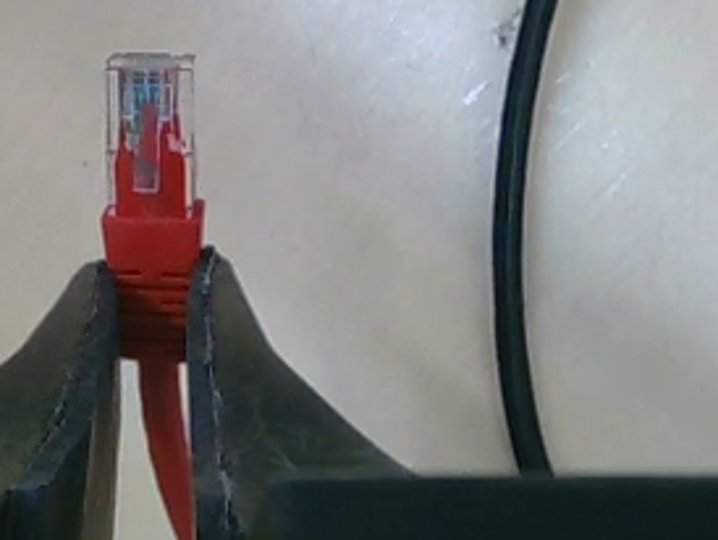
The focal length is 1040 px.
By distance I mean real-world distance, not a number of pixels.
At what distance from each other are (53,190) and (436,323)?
0.331 ft

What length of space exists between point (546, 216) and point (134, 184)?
11.9cm

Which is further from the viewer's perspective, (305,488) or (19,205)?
(19,205)

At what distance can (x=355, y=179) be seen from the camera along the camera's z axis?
23.9 centimetres

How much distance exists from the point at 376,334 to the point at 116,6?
0.104 meters

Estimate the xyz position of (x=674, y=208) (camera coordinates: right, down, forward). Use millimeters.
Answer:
(64, -13, 225)

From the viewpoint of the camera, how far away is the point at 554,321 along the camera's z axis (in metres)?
0.231

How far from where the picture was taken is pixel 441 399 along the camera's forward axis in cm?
23.6

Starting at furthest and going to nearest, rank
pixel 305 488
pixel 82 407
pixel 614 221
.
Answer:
pixel 614 221 > pixel 82 407 > pixel 305 488

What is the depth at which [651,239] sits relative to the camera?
0.226 metres

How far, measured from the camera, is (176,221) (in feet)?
0.438

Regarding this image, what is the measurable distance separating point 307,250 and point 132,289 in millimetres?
114

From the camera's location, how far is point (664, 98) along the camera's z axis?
0.225 metres

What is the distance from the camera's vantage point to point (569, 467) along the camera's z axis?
23.0 centimetres

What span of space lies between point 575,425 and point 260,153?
91 millimetres

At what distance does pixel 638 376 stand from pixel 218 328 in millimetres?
137

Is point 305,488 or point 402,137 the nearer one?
point 305,488

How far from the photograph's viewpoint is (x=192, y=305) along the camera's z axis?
12.2 cm

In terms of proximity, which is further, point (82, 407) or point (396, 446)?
point (396, 446)

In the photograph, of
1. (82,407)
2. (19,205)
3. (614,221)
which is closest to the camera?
(82,407)

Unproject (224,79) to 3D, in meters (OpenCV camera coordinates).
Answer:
(-0.032, -0.046, 0.246)

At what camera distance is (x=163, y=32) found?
0.817 ft

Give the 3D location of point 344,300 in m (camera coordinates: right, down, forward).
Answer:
(-0.004, 0.006, 0.240)
